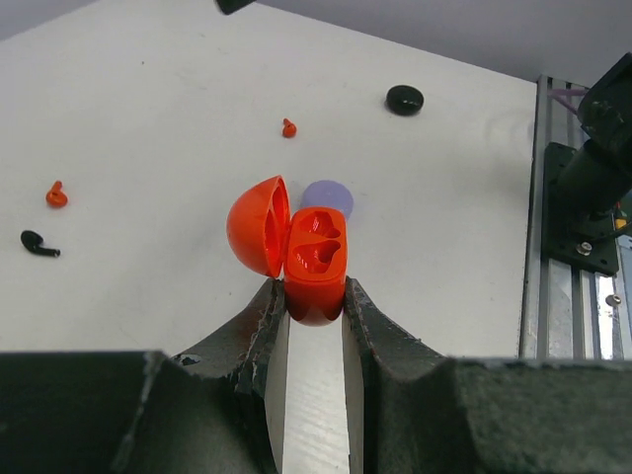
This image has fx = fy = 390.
As far as I can tell, the spot at (x=72, y=151) is 39.6 cm from the camera.
The 3D distance between the spot at (x=432, y=305) and the spot at (x=72, y=151) comes to 38.5 cm.
The camera sees the spot at (x=248, y=374) at a depth of 6.4 cm.
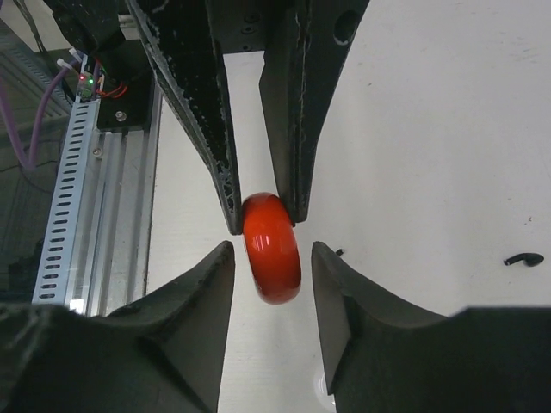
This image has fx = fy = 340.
As far as I can tell, the spot at (x=256, y=121) is 41.8 cm from the camera.
The 3D distance between the spot at (x=448, y=149) and the spot at (x=256, y=121) comes to 22.8 cm.
The camera sees the spot at (x=465, y=228) at a depth of 35.0 cm.
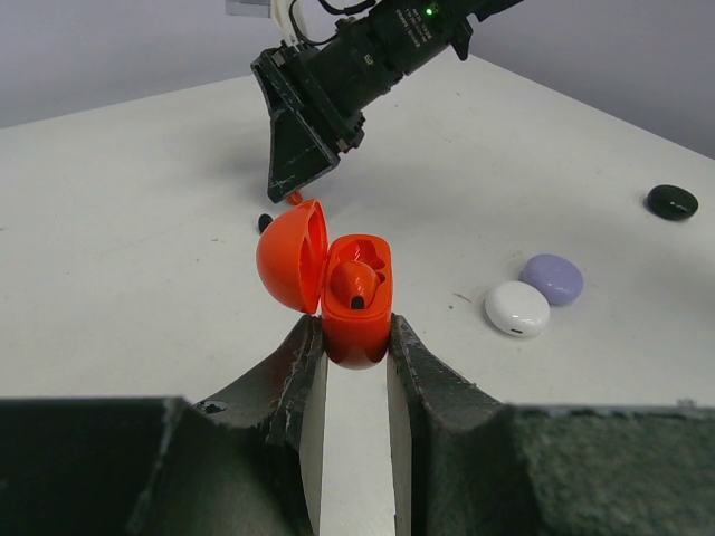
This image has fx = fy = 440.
As far as I can tell, the spot at (x=606, y=258) is 41.5 cm from the camera.
The 3D distance between the spot at (x=272, y=307) and the spot at (x=401, y=360) comes to 24.5 cm.
The camera sees the spot at (x=401, y=360) at a depth of 10.2 cm.
